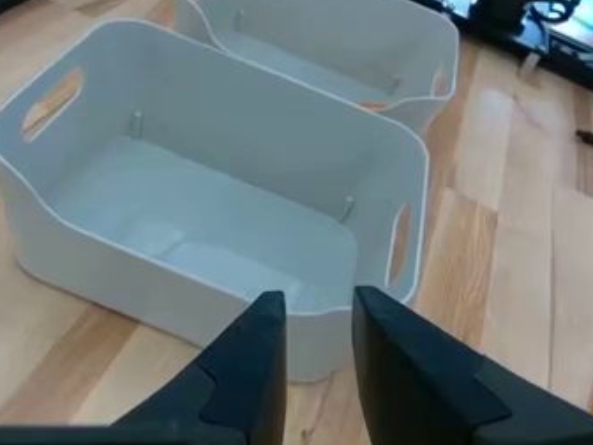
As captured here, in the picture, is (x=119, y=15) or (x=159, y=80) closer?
(x=159, y=80)

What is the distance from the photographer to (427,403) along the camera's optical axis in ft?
0.229

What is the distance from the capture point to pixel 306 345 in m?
0.264

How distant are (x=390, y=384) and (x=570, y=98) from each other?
24.58 inches

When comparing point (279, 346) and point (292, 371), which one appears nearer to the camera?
point (279, 346)

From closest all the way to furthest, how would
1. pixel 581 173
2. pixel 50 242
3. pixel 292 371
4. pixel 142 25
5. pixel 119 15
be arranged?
pixel 50 242 → pixel 292 371 → pixel 142 25 → pixel 119 15 → pixel 581 173

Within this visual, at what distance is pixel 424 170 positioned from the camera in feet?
1.033

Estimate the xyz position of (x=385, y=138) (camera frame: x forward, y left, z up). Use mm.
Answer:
(338, -51, 49)

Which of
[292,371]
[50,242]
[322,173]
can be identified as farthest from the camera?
[322,173]

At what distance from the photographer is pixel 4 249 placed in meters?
0.284

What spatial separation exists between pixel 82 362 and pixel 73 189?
108mm

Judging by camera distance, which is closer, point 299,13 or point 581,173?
point 299,13

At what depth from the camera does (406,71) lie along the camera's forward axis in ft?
1.583

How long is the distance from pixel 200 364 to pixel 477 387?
0.034 metres

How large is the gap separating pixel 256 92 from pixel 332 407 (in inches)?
7.05

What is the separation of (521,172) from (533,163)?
0.024 meters

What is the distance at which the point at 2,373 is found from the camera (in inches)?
9.60

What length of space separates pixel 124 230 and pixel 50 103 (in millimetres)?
116

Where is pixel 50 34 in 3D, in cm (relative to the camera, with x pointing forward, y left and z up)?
(41.6, 18.6, 14.1)

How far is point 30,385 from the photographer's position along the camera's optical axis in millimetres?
244

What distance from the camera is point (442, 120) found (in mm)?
509

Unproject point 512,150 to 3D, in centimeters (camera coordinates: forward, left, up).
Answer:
(50.9, -18.7, 6.3)

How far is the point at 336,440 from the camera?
0.901ft
